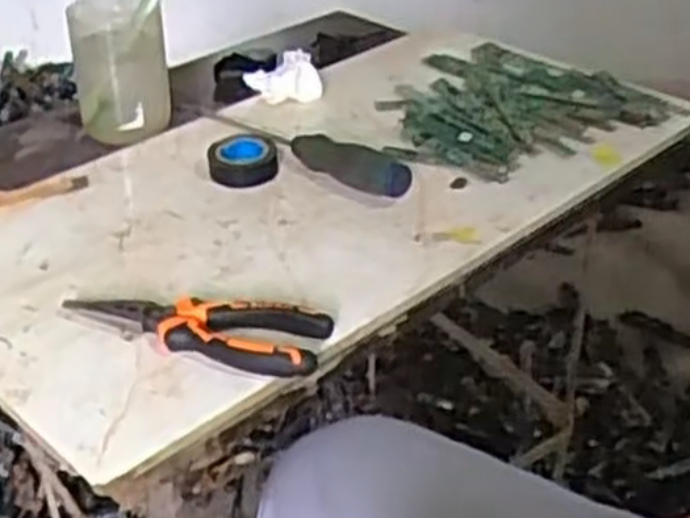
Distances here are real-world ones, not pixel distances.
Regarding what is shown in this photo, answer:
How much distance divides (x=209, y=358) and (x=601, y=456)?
622 mm

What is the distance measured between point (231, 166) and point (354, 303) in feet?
0.566

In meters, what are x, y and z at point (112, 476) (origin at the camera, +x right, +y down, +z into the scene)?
(-0.116, 0.109, 0.518)

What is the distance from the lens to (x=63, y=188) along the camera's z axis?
0.750 metres

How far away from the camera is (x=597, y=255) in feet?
4.373

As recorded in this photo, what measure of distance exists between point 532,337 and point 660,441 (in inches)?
7.17

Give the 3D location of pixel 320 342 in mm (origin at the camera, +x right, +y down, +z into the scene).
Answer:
(-15, 48, 599)

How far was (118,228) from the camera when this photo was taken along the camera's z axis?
70.3cm

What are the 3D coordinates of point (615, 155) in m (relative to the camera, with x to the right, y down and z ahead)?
(0.195, -0.075, 0.757)

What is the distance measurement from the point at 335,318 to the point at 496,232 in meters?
0.140

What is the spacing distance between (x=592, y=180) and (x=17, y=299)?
39.5cm

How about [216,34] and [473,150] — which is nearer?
[473,150]

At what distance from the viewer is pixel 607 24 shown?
4.616 feet

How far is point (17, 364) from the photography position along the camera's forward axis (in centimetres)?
58.4

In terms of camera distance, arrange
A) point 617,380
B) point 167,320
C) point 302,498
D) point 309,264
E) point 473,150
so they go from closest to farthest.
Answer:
point 302,498
point 167,320
point 309,264
point 473,150
point 617,380

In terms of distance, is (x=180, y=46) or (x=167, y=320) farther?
(x=180, y=46)

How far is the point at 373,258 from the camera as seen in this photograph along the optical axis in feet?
2.214

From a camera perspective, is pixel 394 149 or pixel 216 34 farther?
pixel 216 34

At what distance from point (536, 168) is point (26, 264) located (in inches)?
14.14

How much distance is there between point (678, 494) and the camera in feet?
3.470

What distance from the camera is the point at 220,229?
69.9 cm

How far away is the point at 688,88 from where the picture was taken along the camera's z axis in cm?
143.9

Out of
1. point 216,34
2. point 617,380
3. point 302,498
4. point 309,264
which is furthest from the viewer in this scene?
point 216,34
